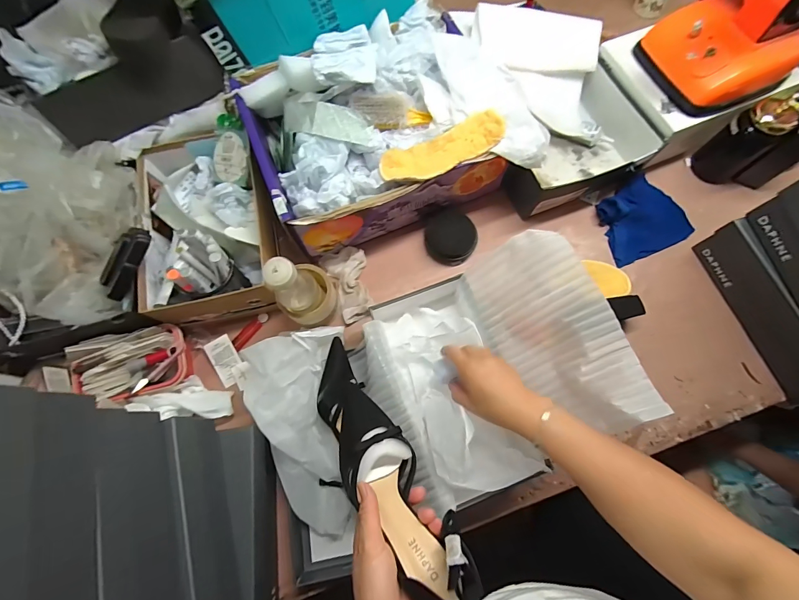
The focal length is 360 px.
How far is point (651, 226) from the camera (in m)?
0.643
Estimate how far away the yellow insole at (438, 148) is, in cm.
54.6
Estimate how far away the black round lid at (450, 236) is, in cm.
64.9
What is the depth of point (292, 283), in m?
0.492
